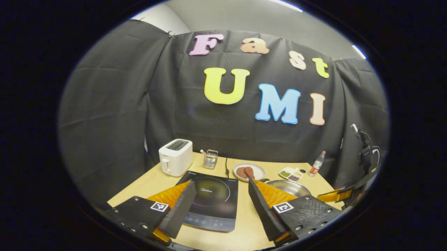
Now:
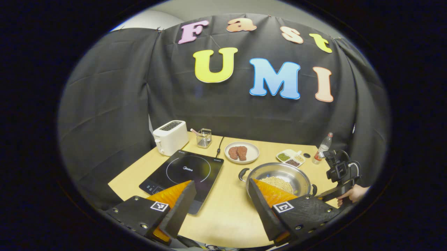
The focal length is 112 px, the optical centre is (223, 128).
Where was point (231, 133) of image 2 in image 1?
[233, 154]
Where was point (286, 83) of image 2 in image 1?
[288, 110]
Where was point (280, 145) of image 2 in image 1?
[280, 164]
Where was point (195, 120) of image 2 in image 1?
[197, 140]
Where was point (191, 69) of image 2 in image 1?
[200, 86]
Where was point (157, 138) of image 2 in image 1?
[165, 157]
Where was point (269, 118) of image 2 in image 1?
[270, 140]
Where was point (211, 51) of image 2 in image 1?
[224, 70]
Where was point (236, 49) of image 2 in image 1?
[248, 72]
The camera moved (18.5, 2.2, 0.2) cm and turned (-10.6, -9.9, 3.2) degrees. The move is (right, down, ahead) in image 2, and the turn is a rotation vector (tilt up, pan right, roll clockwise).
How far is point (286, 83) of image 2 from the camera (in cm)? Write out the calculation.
Same point in image 1: (288, 110)
Lens distortion: too large to triangulate
Depth by eye ≈ 63.1 cm
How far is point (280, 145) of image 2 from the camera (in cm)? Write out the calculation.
Same point in image 1: (280, 164)
Lens distortion: too large to triangulate
Depth by eye ≈ 74.2 cm
